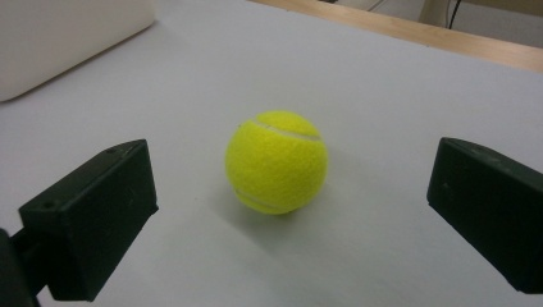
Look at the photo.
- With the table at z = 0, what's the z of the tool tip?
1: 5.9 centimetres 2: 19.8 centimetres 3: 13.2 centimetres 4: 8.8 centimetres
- 4
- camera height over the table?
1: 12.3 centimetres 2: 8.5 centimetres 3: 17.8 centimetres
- 3
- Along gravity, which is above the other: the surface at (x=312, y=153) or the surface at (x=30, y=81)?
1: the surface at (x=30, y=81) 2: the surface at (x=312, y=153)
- 2
